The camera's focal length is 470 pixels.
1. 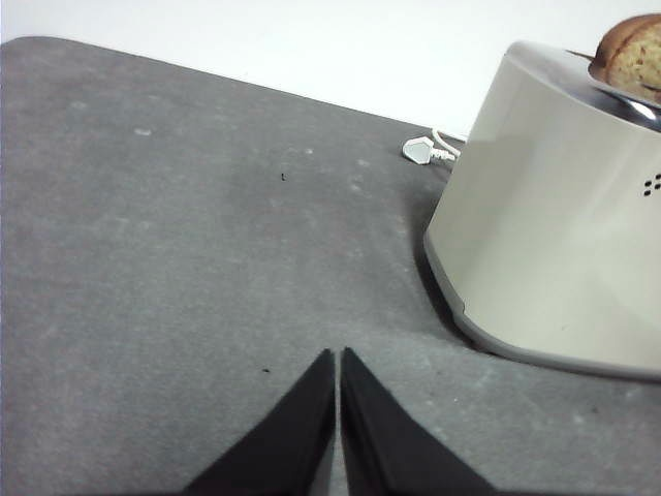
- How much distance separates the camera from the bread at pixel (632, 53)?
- About 305 mm from the camera.
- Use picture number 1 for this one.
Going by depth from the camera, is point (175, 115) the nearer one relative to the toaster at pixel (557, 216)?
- Nope
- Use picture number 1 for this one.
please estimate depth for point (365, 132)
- Its depth is about 655 mm.
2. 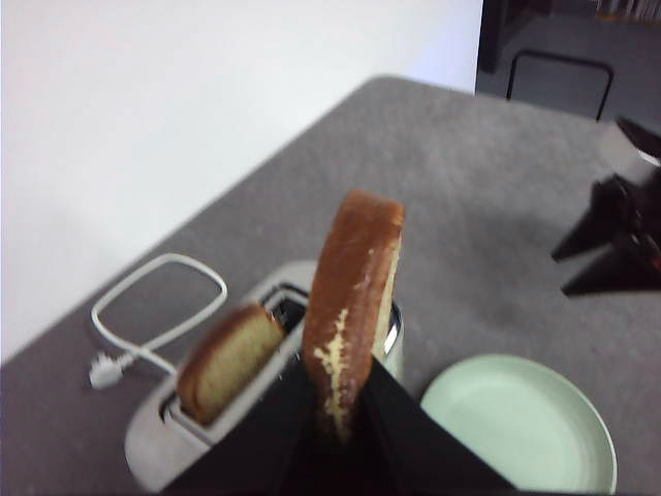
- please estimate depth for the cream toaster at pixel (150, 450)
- Estimated at 370 mm.
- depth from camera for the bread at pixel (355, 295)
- Roughly 91 mm.
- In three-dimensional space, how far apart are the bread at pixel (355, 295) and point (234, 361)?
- Just about 335 mm.
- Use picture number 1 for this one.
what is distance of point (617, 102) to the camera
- That's 231 mm.
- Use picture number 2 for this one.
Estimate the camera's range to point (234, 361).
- Roughly 401 mm.
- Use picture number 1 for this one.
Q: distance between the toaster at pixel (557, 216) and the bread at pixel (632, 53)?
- 137 mm
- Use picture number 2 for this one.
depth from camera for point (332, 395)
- 93 mm.
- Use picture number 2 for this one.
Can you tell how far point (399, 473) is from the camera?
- Somewhere near 70 mm.
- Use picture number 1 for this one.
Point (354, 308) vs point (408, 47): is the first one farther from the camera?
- Nope
